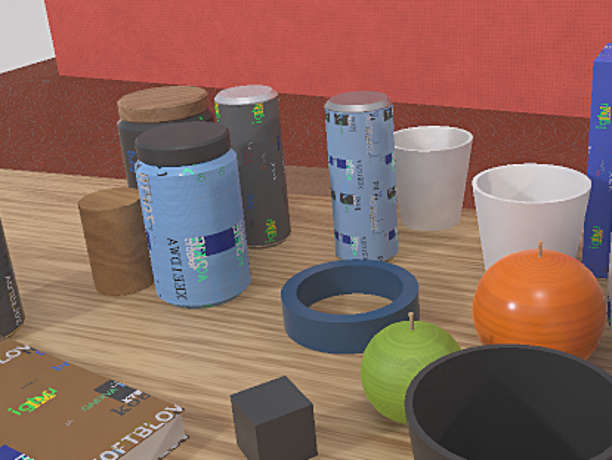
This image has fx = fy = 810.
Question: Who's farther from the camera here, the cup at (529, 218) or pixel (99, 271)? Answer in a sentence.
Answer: It would be pixel (99, 271).

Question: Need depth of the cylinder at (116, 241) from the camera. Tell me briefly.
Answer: About 63.0cm.

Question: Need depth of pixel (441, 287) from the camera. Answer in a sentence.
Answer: The camera is 61.4cm from pixel (441, 287).

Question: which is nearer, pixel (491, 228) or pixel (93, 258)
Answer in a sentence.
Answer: That would be pixel (491, 228).

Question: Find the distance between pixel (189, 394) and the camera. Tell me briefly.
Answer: About 51.1cm from the camera.

